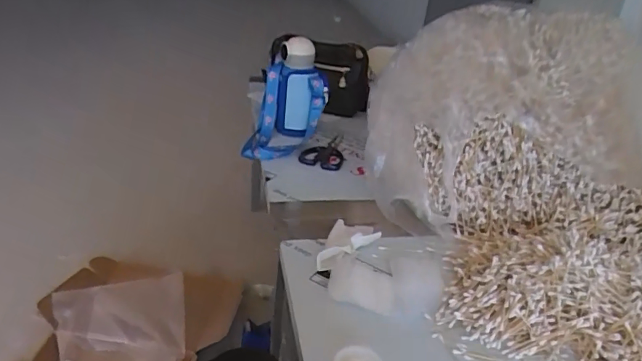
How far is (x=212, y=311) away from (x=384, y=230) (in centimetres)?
66.7

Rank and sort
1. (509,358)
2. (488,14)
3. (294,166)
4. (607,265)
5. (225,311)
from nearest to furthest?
(509,358)
(607,265)
(488,14)
(294,166)
(225,311)

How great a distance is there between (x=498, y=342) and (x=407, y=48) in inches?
20.90

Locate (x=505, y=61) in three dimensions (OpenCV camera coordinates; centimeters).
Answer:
(28.8, -18.3, 78.2)

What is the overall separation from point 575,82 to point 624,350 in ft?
1.403

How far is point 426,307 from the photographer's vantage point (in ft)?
2.174

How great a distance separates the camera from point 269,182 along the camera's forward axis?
3.151 feet

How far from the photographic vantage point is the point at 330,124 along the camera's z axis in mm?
1195

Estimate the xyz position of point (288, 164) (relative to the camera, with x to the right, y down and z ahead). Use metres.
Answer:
(-0.068, -0.032, 1.017)

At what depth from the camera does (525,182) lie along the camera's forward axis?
2.662 ft

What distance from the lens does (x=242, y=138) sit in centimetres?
134.6

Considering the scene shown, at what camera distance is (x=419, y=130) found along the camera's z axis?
0.833 metres

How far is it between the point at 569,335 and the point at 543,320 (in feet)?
0.117

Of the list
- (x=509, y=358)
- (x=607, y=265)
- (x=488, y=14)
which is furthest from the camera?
(x=488, y=14)

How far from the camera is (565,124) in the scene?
0.817m

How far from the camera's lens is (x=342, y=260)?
0.732m

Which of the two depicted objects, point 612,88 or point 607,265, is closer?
point 607,265

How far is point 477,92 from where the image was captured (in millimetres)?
805

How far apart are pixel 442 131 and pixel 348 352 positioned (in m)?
0.401

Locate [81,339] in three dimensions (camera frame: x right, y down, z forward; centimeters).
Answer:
(-52.3, 34.6, 103.6)

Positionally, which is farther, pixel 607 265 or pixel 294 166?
pixel 294 166

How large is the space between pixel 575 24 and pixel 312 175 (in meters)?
0.530

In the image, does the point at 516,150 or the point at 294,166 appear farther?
the point at 294,166
